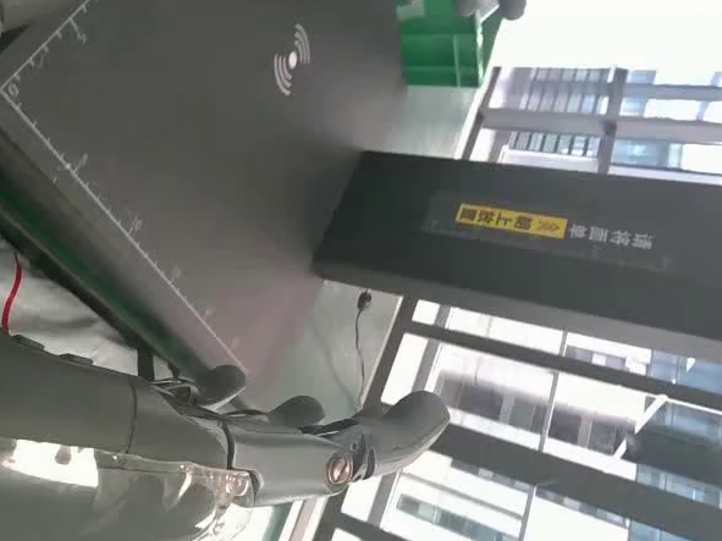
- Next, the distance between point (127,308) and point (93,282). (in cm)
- ~2.7 cm
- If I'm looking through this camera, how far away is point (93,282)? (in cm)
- ~27.3 cm
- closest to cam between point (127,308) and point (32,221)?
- Point (32,221)
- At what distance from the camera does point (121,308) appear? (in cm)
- ~29.3 cm
